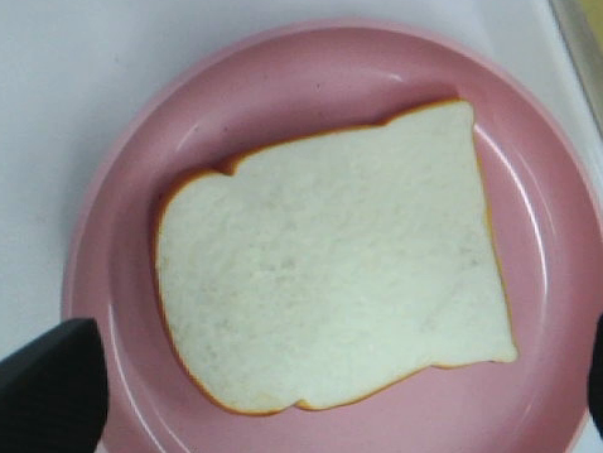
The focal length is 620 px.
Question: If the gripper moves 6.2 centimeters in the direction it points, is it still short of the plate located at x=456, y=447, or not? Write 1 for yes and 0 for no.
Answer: 1

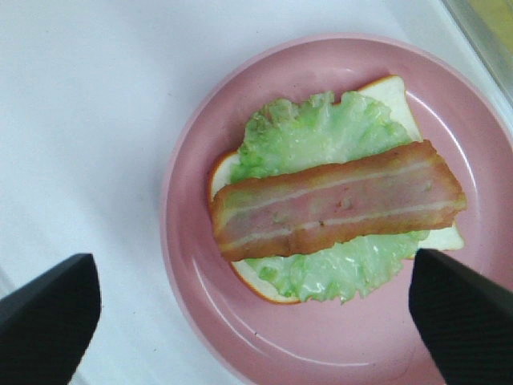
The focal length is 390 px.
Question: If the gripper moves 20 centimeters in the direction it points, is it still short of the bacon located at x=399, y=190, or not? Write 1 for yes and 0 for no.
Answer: 0

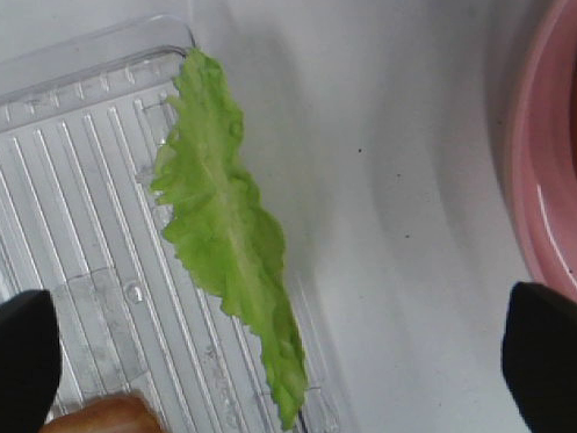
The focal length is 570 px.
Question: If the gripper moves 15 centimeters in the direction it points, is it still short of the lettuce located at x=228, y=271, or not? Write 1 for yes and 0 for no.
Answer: 0

